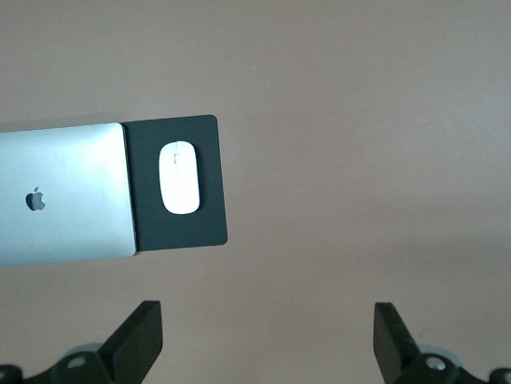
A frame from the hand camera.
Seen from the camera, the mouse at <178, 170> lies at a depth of 56.3 cm.
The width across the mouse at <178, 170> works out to 6.1 cm.
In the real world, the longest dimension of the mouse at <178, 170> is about 11.4 cm.
